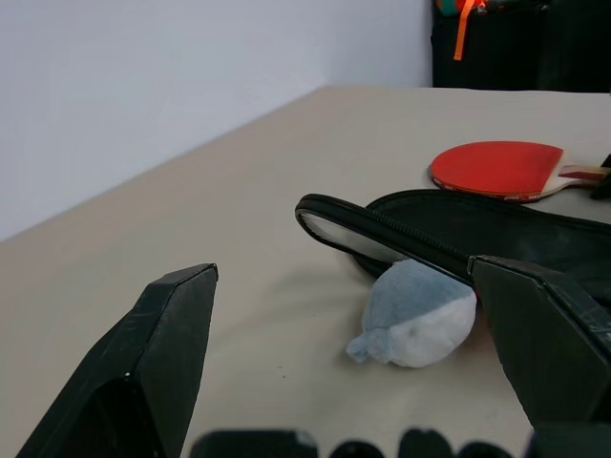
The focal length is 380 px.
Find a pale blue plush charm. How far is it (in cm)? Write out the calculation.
Location: (418, 317)
Edge pixels: (369, 303), (461, 342)
Size in pixels = √((461 − 369)² + (342 − 303)²) = 100 px
Physical size ≈ 5.1 cm
Depth = focal length × physical size / size in pixels = 380 × 5.1 / 100 = 19.4 cm
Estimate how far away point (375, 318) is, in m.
0.20
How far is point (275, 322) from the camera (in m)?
0.28
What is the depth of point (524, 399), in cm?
8.0
